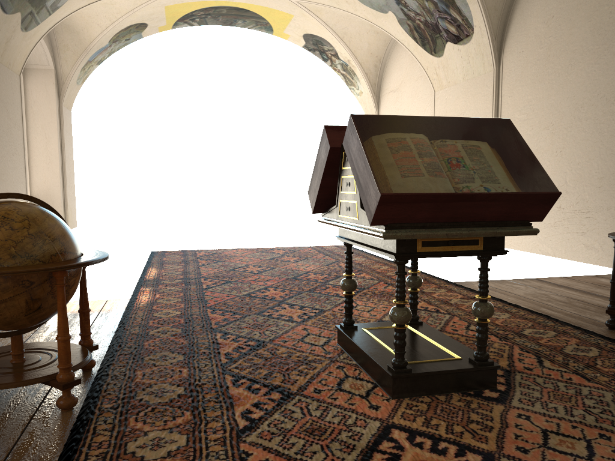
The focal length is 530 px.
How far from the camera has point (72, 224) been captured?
18760 mm

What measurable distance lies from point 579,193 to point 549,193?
25.1 ft

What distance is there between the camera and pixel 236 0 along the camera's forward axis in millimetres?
17326

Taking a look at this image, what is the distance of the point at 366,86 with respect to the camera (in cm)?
1987

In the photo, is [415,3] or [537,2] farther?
[415,3]

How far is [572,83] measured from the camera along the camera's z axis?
33.6ft

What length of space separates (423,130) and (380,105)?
55.8 feet

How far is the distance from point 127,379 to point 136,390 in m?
0.27

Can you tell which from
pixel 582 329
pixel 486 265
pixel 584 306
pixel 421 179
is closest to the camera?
pixel 421 179

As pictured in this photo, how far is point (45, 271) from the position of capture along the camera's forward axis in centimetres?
330

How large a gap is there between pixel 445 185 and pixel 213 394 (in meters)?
2.12

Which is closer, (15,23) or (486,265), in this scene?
(486,265)

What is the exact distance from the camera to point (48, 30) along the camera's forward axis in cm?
1339

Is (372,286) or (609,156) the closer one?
(372,286)

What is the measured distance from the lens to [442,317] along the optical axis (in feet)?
19.2

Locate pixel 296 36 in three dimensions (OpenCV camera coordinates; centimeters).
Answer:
(-41, -765, 1989)

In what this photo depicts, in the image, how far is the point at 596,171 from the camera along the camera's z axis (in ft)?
31.9

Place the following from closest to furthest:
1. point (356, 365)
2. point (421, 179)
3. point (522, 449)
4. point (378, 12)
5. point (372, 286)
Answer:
point (522, 449), point (421, 179), point (356, 365), point (372, 286), point (378, 12)

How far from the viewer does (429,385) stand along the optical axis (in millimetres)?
3686

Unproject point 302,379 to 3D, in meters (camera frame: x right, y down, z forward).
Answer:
(-0.04, 1.04, 4.01)

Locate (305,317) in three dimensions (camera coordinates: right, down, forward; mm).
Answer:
(-17, 846, 5920)

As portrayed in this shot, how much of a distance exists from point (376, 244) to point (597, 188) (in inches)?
300

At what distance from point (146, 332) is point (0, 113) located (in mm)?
8799
